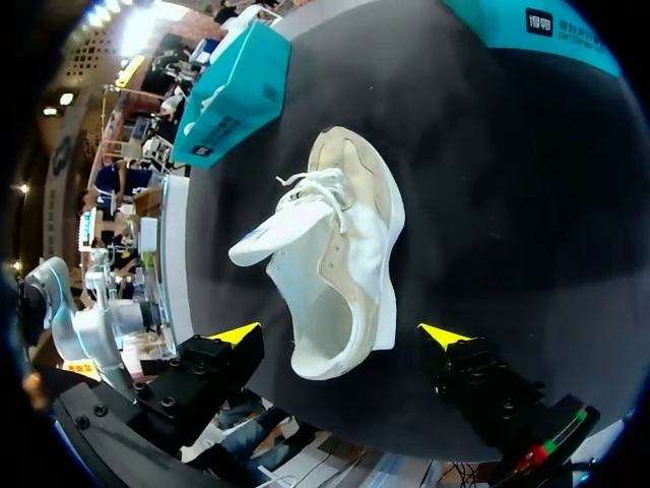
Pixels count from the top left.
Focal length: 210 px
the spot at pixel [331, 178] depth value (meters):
0.188
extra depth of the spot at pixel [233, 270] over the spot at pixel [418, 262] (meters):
0.217
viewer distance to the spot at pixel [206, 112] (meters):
0.304
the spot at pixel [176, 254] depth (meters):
0.971
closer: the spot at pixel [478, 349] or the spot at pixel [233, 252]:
spot at pixel [478, 349]
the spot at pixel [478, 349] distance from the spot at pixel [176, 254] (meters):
1.347
